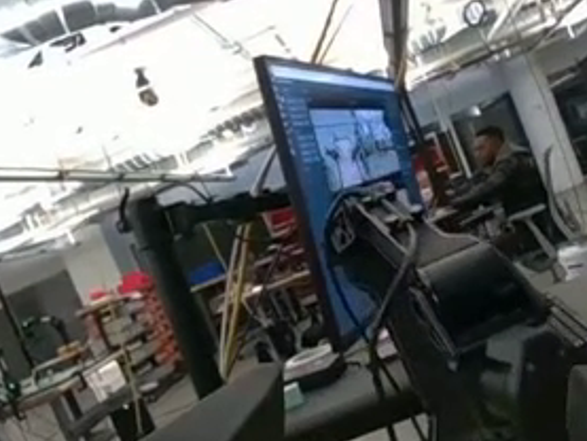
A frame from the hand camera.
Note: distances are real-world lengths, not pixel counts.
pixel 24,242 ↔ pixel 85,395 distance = 4.8 feet
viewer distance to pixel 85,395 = 14.3 feet
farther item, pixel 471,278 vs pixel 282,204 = Pixel 282,204
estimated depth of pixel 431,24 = 16.8 feet
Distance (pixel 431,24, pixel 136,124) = 7.4 feet
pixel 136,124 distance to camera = 16.4 feet
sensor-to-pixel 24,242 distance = 17.3 feet
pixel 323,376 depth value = 3.7 feet
